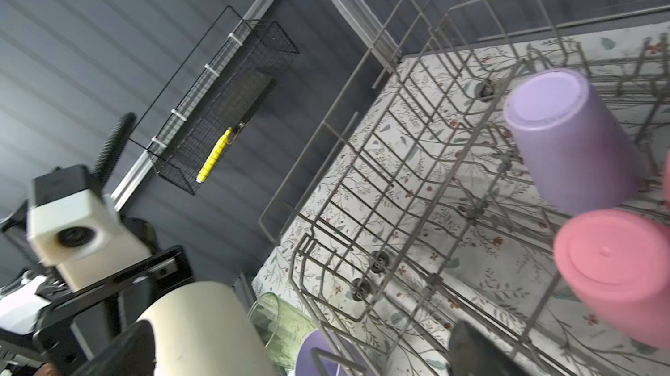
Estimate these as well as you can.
Q: If the green cup @ (283, 326) slid steadily rightward across the picture while the lilac cup @ (578, 152) stayed put, would their side-to-side gap shrink at first?
A: Yes
Q: If the robot clears objects from right to left in the image, which does it pick first, the green cup @ (283, 326) or the lilac cup @ (578, 152)?
A: The lilac cup
Q: If the camera faces along -z, as in OpenGL, which would have the larger z coordinate, the green cup @ (283, 326) or the lilac cup @ (578, 152)?
A: The lilac cup
Q: Would a stick that only spans the distance from the camera to the green cup @ (283, 326) be long enough to touch the lilac cup @ (578, 152) from the camera?
A: Yes
